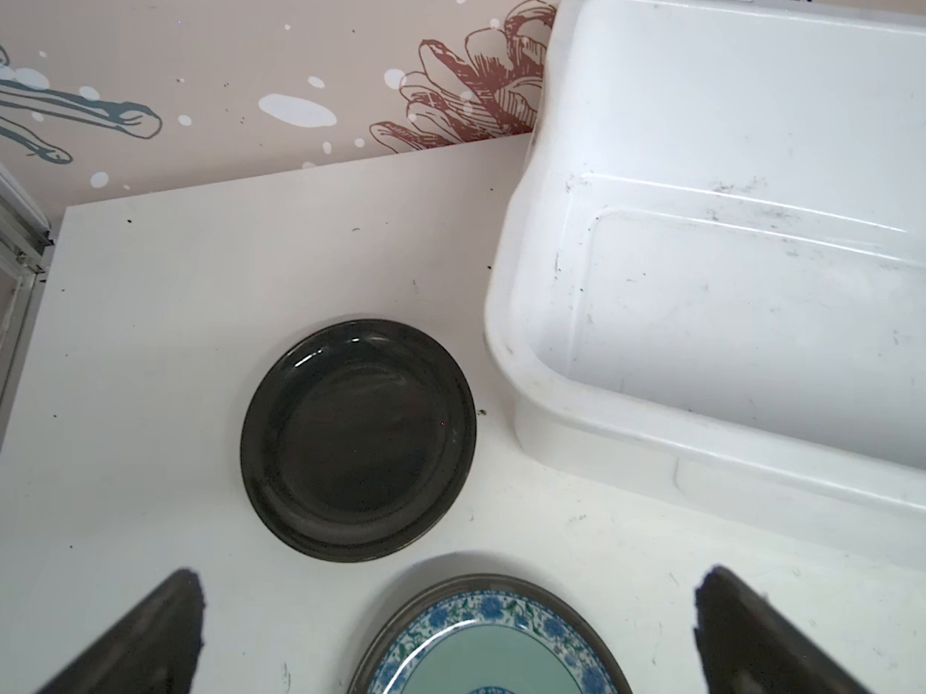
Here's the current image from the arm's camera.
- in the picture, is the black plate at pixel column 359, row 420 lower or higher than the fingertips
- Higher
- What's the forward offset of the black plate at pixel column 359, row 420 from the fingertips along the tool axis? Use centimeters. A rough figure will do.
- 21 centimeters
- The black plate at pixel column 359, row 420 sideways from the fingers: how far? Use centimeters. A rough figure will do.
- 6 centimeters left
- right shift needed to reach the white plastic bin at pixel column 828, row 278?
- Yes
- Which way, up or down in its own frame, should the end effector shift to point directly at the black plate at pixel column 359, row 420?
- Down
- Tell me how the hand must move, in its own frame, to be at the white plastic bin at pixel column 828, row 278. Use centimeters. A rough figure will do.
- 30 centimeters right, 7 centimeters down and 30 centimeters forward
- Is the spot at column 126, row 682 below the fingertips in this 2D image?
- Yes
